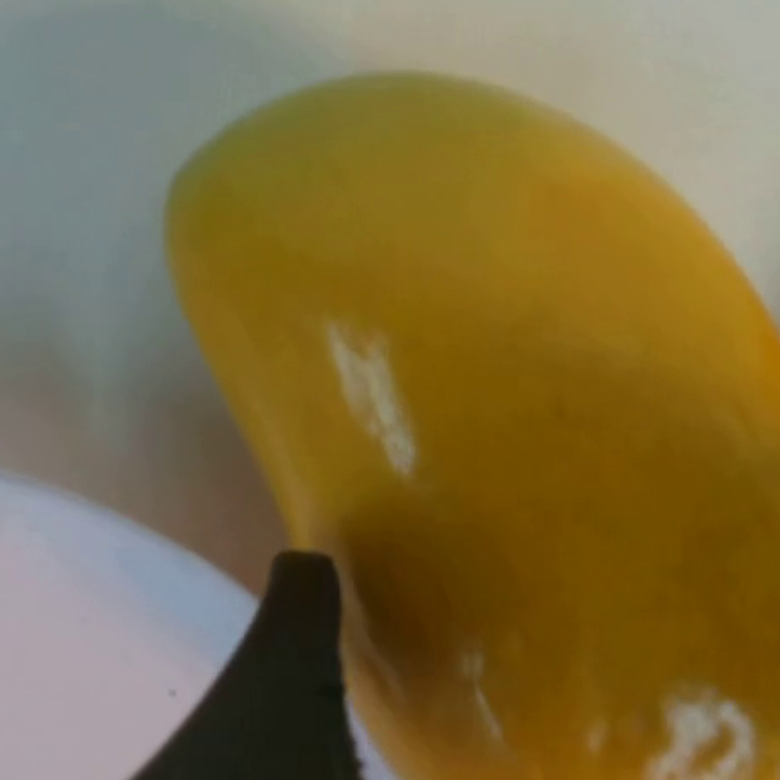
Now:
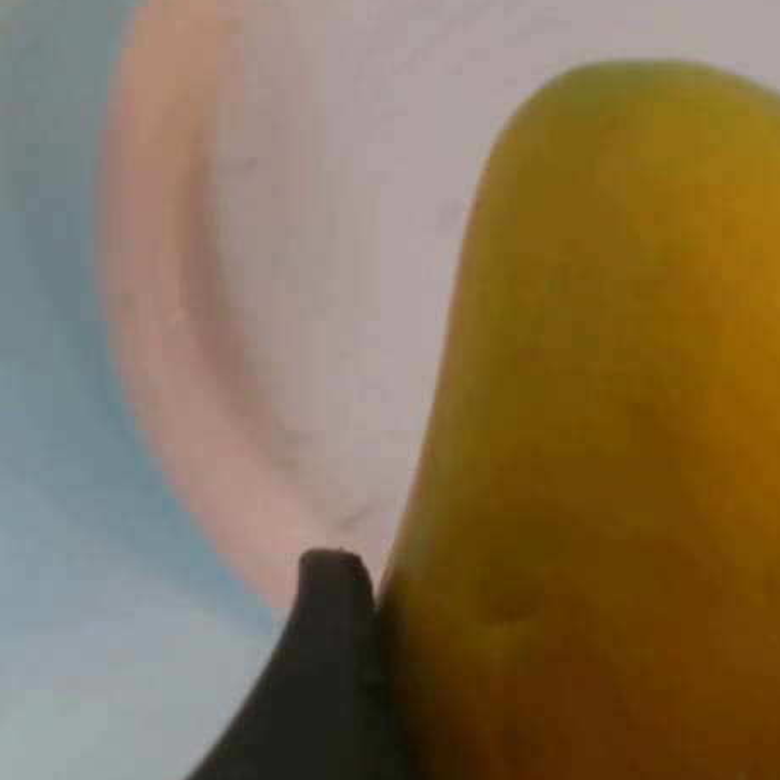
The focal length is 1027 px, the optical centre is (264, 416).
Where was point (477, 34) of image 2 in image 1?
out of view
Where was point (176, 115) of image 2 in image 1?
out of view
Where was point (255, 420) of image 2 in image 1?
out of view
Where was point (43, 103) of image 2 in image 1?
out of view
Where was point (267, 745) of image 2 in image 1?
on the gripper
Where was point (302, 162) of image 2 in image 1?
out of view
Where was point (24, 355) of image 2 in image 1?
out of view
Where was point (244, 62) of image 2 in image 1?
out of view
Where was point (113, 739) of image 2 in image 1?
out of view
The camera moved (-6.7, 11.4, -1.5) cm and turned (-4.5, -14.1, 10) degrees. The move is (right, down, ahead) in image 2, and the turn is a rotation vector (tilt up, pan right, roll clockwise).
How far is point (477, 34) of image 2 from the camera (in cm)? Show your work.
Match in image 1: out of view, so can't triangulate
Estimated depth ≈ 19.3 cm
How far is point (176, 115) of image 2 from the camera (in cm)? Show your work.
Match in image 1: out of view, so can't triangulate
Estimated depth ≈ 20.1 cm
